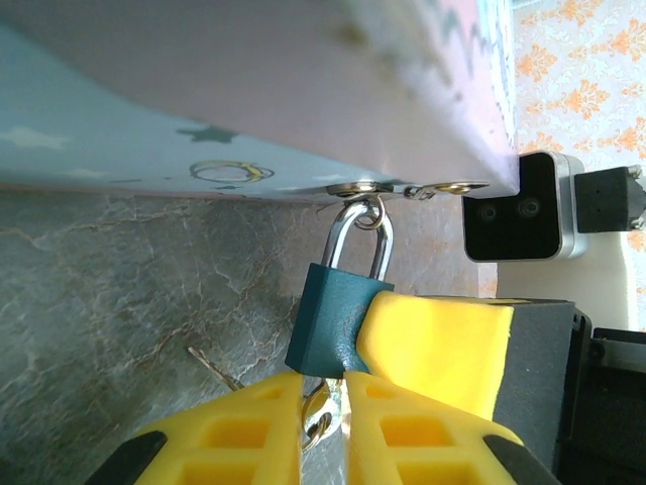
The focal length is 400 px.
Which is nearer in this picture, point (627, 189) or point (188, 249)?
point (188, 249)

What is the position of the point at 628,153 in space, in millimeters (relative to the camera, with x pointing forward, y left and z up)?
(557, -440, 128)

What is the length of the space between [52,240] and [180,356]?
4.1cm

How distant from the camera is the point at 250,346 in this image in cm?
12.3

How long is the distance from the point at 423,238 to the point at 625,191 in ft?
0.59

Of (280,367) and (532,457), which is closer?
(532,457)

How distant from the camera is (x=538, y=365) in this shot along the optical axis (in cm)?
10.4

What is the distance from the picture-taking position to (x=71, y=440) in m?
0.07

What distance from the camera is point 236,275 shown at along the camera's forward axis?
0.12m

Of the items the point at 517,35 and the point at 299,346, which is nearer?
the point at 299,346

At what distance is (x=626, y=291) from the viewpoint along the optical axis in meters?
0.14

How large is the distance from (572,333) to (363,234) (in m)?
0.10

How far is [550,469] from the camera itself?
10.8cm

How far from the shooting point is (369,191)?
90 mm

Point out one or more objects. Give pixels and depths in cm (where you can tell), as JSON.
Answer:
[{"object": "shackle", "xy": [358, 237], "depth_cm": 20.1}, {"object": "tin", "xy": [203, 91]}, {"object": "tiny teal padlock", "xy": [328, 314], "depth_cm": 8.8}, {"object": "silvery key", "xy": [320, 416], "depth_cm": 9.8}]

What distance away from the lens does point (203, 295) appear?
4.17 inches

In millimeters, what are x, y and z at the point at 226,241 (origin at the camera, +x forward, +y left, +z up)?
(115, 26, 0)

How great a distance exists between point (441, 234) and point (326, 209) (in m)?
0.23
